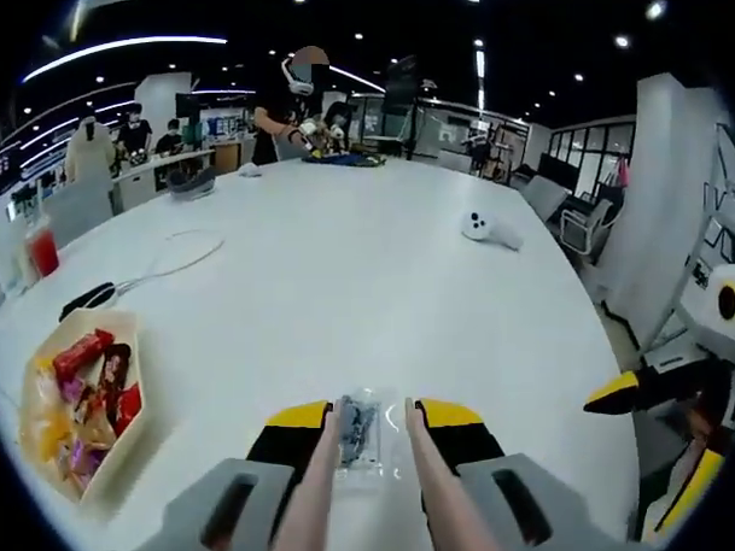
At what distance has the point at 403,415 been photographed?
164 millimetres

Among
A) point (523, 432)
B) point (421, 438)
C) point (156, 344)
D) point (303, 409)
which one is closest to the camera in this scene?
point (421, 438)

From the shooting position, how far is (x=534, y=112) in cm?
428.0

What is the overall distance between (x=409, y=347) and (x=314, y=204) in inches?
16.74

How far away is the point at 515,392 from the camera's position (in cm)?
18.0

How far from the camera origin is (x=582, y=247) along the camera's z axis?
5.406 ft

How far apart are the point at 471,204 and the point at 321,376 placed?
0.706 meters

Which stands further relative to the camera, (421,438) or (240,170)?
(240,170)

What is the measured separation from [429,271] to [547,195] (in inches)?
40.65

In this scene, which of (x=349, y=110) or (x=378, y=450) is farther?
(x=349, y=110)

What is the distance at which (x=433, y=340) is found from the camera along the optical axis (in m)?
0.232

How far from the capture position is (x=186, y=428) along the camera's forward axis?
0.405 feet

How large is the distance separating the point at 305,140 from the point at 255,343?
1.163 meters

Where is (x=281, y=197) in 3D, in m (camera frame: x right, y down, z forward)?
(-0.212, -0.195, 0.585)

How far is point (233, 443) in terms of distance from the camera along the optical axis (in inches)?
4.97

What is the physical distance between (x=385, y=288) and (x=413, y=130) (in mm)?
1764

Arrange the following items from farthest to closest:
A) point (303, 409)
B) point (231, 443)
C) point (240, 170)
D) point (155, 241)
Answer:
point (240, 170)
point (155, 241)
point (231, 443)
point (303, 409)

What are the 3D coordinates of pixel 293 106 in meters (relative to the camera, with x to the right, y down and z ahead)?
(-0.407, -0.939, 1.145)

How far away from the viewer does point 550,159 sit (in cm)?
251.7

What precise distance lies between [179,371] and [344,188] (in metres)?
0.627

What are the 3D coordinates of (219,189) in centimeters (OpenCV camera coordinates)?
(-44.6, -26.1, 64.4)

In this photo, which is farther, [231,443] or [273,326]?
[273,326]

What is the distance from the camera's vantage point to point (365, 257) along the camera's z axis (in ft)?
1.169
